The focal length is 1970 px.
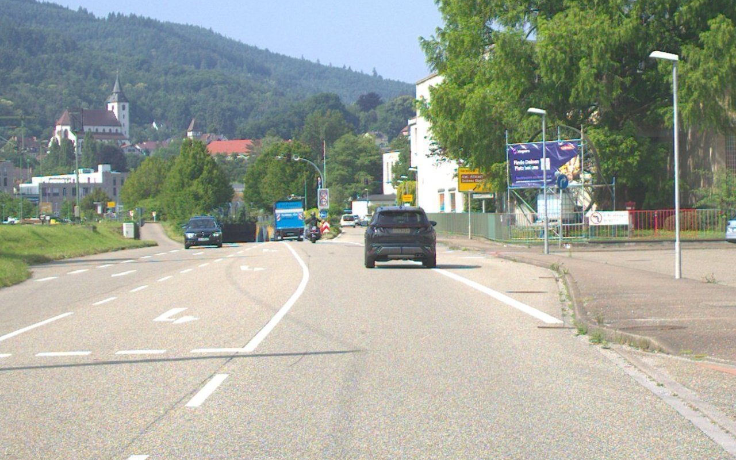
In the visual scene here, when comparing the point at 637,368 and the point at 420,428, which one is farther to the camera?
the point at 637,368

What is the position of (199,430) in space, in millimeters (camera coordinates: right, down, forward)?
(-1173, 1392, 13769)

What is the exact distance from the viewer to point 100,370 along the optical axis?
62.9ft

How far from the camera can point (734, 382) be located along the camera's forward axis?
17129mm

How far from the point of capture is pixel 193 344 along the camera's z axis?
22798 millimetres

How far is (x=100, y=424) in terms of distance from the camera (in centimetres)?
1429

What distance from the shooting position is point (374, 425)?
46.5ft

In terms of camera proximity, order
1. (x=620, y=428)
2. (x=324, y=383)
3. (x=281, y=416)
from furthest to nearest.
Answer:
(x=324, y=383) → (x=281, y=416) → (x=620, y=428)

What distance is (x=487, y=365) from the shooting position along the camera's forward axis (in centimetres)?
1960

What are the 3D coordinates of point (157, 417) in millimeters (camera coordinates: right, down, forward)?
(-1563, 1381, 14649)

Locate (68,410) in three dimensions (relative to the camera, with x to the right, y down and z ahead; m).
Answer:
(-2.31, 1.39, 15.32)

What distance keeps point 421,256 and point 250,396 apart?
35.1 m

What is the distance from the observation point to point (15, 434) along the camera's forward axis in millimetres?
13614

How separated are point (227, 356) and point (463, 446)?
7.99 metres

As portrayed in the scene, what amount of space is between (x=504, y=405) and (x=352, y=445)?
115 inches

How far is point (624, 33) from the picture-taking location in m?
79.5

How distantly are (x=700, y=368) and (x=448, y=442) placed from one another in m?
6.32

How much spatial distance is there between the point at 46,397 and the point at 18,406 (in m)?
0.80

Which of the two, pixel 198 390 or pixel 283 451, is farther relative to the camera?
pixel 198 390

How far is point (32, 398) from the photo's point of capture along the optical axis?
1627 cm

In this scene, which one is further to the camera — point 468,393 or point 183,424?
point 468,393

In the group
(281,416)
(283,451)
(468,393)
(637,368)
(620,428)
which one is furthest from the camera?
(637,368)

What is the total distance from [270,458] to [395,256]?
39.4m
